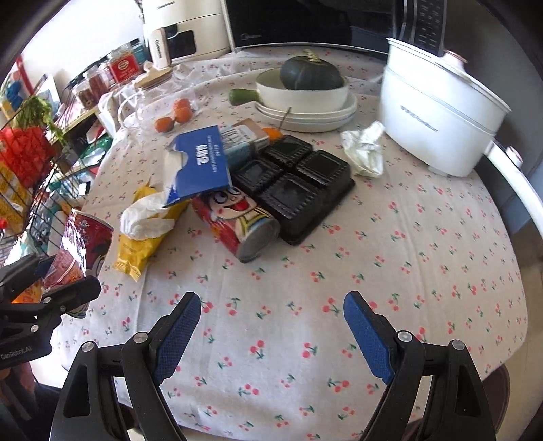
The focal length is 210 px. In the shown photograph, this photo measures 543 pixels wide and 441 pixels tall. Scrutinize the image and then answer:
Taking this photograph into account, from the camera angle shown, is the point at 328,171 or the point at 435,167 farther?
the point at 435,167

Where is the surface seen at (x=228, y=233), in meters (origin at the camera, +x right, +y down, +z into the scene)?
(-0.038, -0.004, 0.176)

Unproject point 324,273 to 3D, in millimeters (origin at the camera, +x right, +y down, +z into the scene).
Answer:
(47, 33, 188)

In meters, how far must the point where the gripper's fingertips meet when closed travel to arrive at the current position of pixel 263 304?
0.061

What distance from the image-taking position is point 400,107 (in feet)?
0.720

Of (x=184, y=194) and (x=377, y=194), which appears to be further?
(x=377, y=194)

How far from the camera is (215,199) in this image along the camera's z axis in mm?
187

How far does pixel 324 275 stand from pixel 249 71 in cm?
45.7

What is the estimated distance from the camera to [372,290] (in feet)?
0.573

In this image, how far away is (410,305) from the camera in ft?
0.531

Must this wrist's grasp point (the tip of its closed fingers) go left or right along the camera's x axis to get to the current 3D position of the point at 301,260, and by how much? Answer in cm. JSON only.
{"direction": "right", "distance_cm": 2.6}

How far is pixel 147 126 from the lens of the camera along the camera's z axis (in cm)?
36.8

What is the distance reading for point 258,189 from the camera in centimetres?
20.7

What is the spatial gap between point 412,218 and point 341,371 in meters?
0.187

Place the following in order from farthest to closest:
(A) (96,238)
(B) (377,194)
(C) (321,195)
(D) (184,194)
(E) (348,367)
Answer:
(B) (377,194)
(C) (321,195)
(D) (184,194)
(E) (348,367)
(A) (96,238)

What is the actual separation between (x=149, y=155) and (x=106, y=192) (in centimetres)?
10.6

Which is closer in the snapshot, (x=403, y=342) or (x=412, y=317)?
(x=403, y=342)

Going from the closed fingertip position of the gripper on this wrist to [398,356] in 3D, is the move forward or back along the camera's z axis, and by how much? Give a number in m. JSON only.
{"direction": "back", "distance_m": 0.069}

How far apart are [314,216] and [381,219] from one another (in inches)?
3.23

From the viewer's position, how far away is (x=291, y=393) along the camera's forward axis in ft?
0.452

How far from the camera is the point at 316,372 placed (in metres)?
0.144

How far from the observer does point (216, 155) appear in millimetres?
178

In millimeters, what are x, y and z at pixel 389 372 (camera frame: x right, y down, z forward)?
(42, 49, 55)

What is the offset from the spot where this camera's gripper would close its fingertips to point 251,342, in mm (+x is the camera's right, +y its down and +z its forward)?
(-20, 55, 39)

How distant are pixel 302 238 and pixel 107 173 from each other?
0.405 metres

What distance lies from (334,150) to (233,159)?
0.489ft

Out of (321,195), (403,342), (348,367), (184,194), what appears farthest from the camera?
(321,195)
